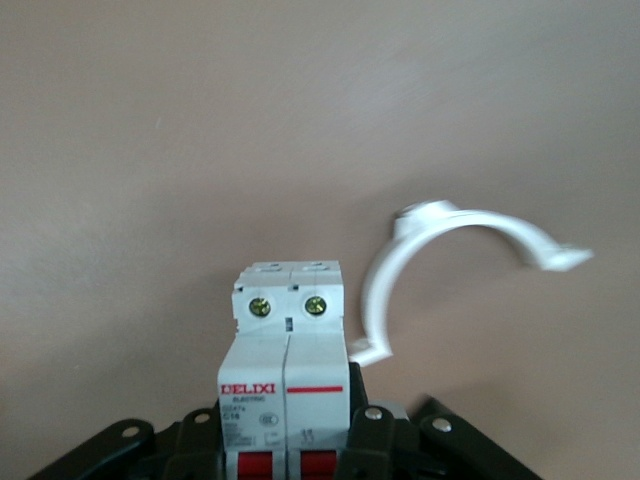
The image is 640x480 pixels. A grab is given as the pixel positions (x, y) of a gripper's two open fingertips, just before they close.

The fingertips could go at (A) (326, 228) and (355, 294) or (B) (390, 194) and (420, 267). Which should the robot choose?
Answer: B

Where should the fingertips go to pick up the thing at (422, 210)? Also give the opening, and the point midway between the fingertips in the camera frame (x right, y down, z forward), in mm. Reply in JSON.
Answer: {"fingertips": [[408, 188], [434, 248]], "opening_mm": 41, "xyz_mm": [60, -14, 235]}

